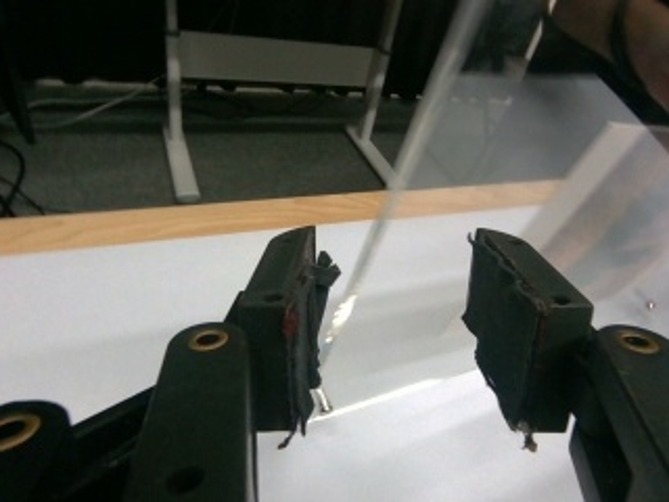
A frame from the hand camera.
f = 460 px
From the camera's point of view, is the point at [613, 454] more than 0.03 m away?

Yes

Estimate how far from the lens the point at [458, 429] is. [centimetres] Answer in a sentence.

Measured from the camera, the point at [458, 429] is 26.6 cm away.

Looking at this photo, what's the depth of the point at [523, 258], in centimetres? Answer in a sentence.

The distance between the lens and the point at [523, 258] is 8.9 cm.

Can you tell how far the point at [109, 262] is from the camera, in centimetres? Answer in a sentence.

Looking through the camera, the point at [109, 262] is about 32.0 cm away.

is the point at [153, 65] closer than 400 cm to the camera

Yes

